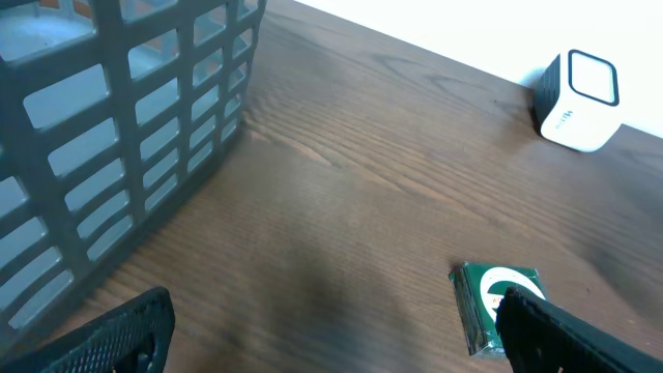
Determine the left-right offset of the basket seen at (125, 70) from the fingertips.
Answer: Left by 2.9in.
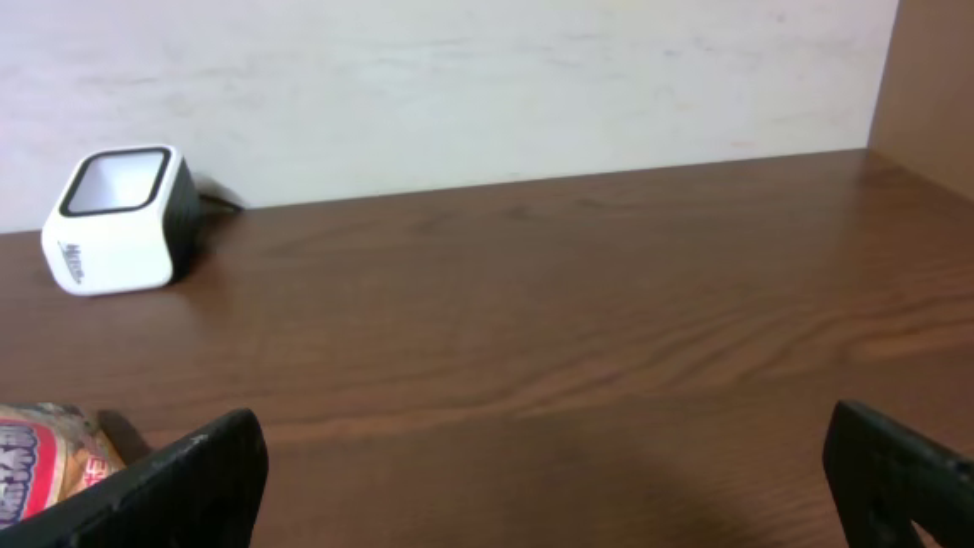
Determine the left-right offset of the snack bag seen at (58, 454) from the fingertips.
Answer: Left by 8.6in.
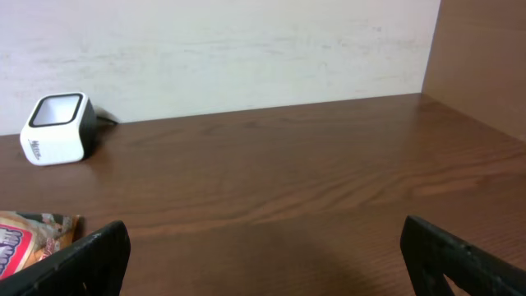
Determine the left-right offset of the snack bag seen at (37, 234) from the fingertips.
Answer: Left by 8.7in.
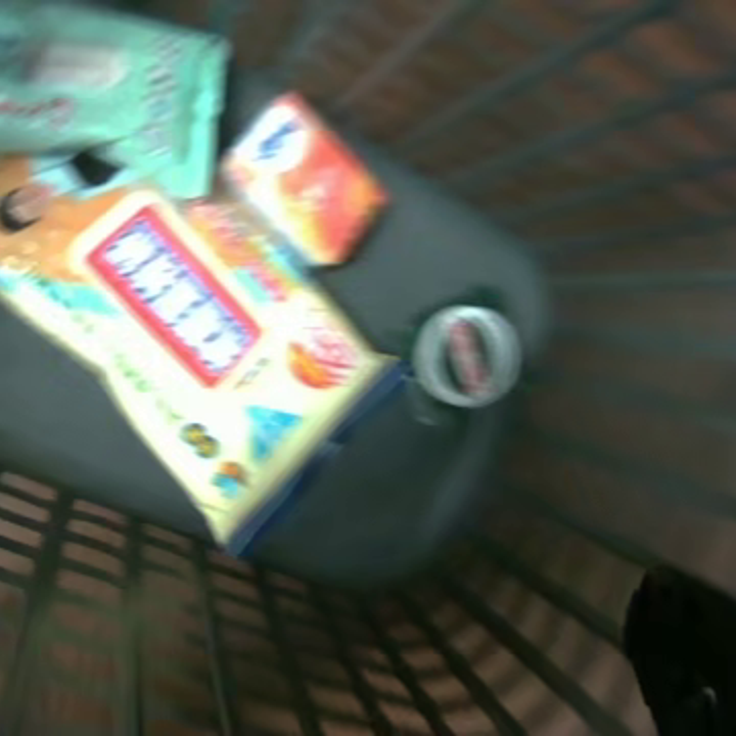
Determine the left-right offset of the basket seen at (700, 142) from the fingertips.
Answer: Right by 5.4in.
